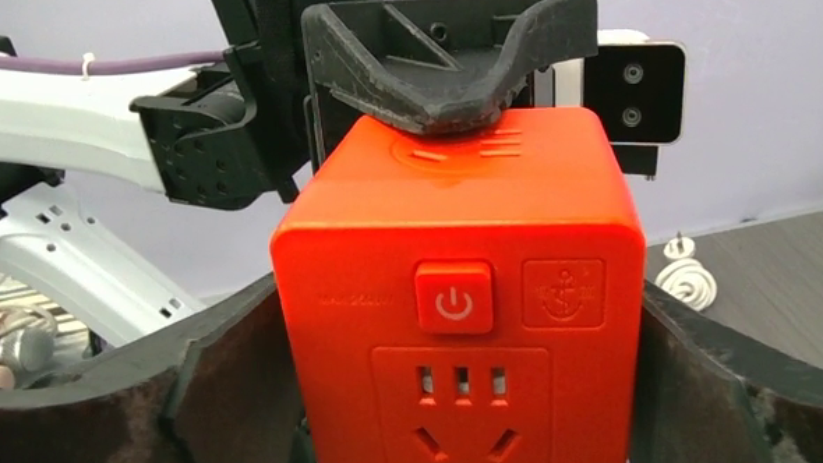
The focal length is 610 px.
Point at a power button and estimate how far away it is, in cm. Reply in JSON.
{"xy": [452, 300], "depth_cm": 9.6}
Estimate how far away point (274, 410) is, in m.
0.12
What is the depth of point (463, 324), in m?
0.10
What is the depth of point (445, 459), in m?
0.11
